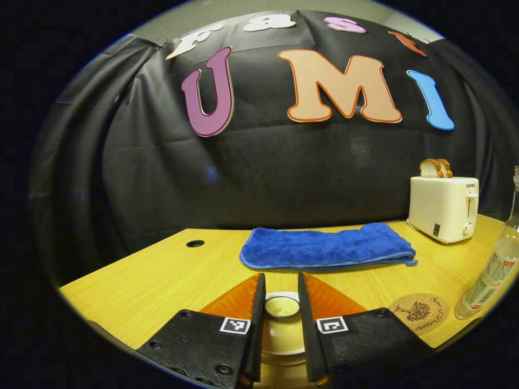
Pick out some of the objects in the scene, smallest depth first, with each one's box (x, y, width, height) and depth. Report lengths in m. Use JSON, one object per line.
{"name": "blue towel", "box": [239, 223, 178, 47], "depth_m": 0.270}
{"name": "decorative letter", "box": [278, 50, 124, 73], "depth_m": 0.342}
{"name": "decorative letter", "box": [182, 46, 52, 91], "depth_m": 0.434}

